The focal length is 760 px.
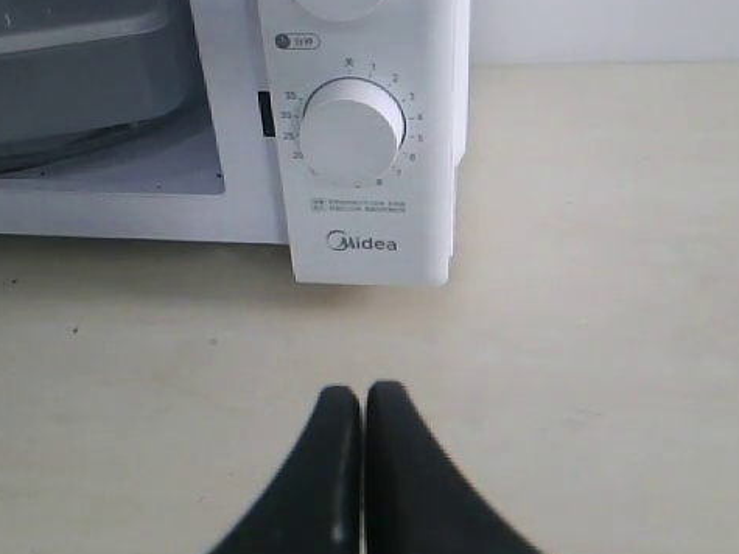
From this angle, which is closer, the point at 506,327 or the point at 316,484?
the point at 316,484

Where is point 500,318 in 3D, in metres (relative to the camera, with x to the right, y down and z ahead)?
(0.068, 0.021, 0.402)

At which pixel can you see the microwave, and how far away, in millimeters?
[364, 80], 322 millimeters

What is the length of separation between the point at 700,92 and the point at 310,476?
0.60 meters

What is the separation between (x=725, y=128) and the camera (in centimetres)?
54.9

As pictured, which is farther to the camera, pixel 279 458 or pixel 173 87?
pixel 173 87

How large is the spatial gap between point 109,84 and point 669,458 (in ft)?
1.11

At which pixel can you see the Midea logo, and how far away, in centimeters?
[364, 245], 38.0 centimeters

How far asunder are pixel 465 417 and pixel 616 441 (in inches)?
2.54

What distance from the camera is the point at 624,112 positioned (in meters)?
0.58

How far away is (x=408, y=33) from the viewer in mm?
306

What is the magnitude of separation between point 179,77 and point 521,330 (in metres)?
0.24

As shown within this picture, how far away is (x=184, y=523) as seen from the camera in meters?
0.32

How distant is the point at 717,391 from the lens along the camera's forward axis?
355mm

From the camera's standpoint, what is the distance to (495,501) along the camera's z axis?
1.033 feet

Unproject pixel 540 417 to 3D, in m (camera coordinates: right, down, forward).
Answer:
(0.076, 0.063, 0.348)

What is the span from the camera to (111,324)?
0.41 meters

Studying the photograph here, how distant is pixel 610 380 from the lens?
14.33 inches

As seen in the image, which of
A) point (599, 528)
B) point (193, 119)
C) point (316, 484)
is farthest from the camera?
point (193, 119)
